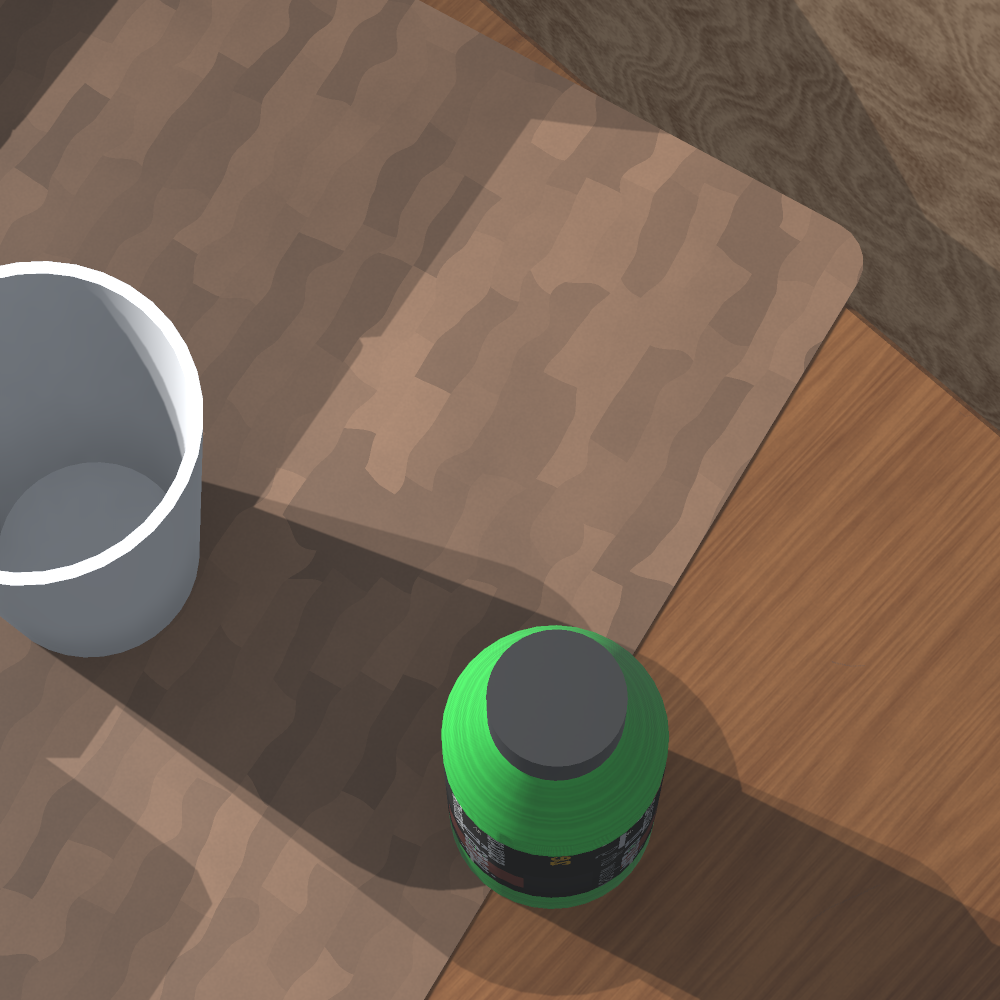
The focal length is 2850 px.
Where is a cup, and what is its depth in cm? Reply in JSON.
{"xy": [94, 461], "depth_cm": 72.8}
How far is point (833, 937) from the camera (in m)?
0.693
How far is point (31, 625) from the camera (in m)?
0.675
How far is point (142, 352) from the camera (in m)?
0.660
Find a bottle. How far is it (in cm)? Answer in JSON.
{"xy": [553, 764], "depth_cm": 59.9}
